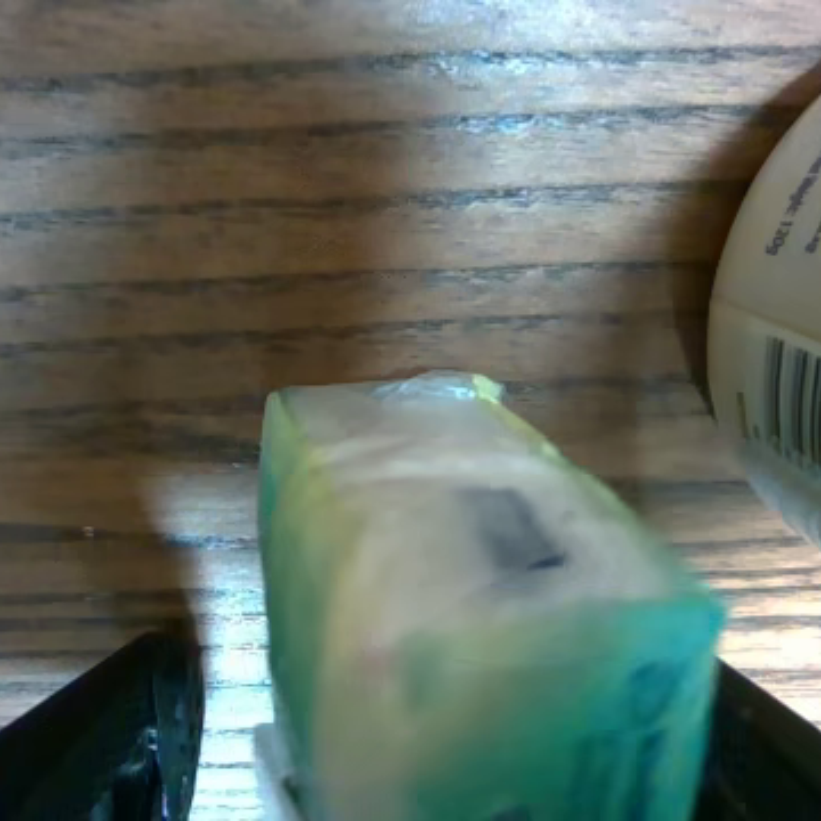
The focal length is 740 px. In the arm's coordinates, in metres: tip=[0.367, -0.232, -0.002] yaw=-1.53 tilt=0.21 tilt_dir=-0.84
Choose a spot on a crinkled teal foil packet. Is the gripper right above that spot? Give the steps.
Crinkled teal foil packet: pixel (496, 623)
Where the gripper would land: (406, 649)
Gap right in the image: about -0.001 m
Gap up in the image: about 0.035 m
Image right, in the arm's axes = (cos(yaw), sin(yaw)) = (cos(-1.53), sin(-1.53)) = (0.041, -0.999)
Image up, in the arm's axes = (-sin(yaw), cos(yaw)) = (0.999, 0.041)
Move = gap right * image right + gap up * image up = -0.001 * (0.041, -0.999) + 0.035 * (0.999, 0.041) = (0.035, 0.002) m
Target = tip + move = (0.367, -0.232) + (0.035, 0.002) = (0.402, -0.230) m
Distance to move = sqrt(0.035^2 + 0.002^2) = 0.035 m
Lined up (within 0.02 m)? 0.035 >= 0.02, so no
